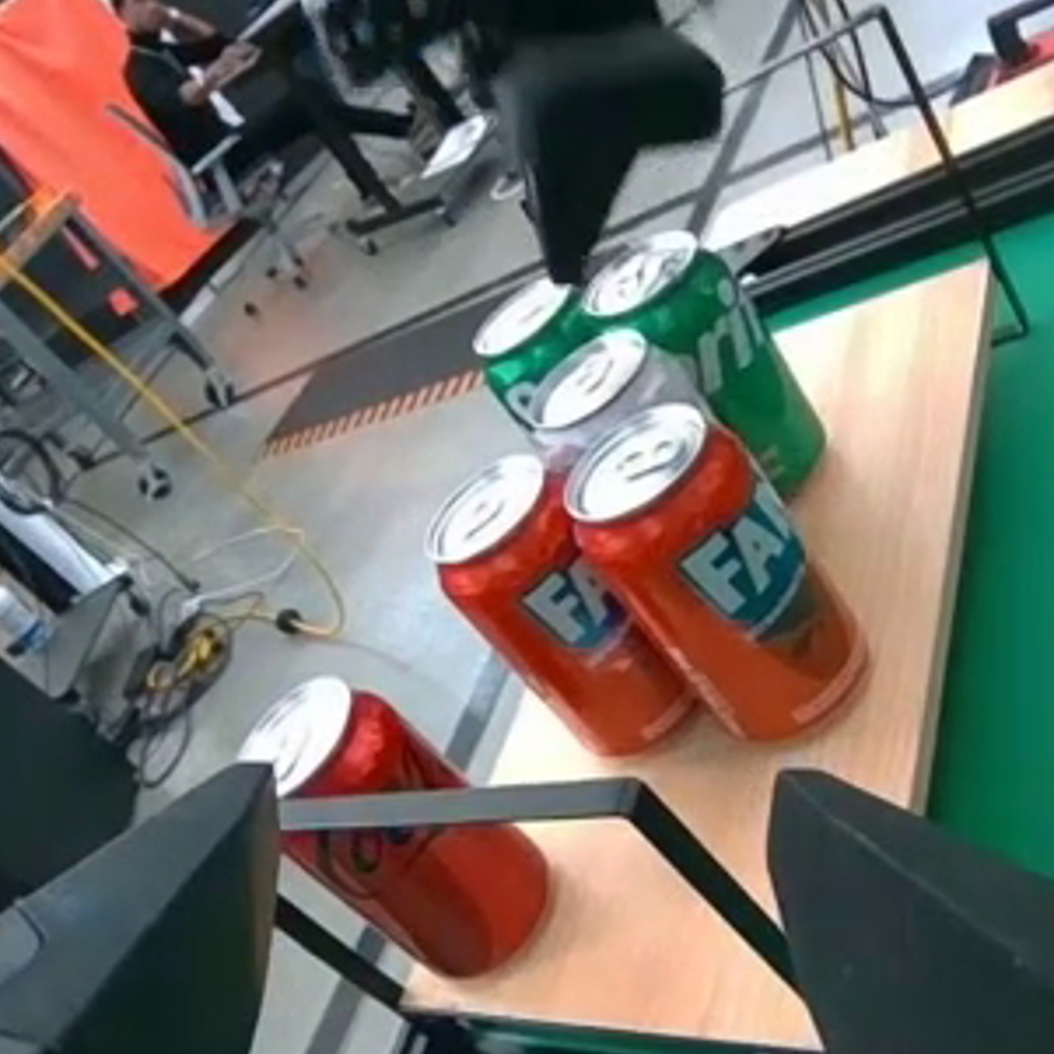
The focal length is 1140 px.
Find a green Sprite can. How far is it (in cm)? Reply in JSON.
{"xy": [667, 292], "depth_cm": 46.5}
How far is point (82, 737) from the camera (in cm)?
281.9
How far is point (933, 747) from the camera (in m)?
0.39
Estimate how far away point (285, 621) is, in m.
2.89
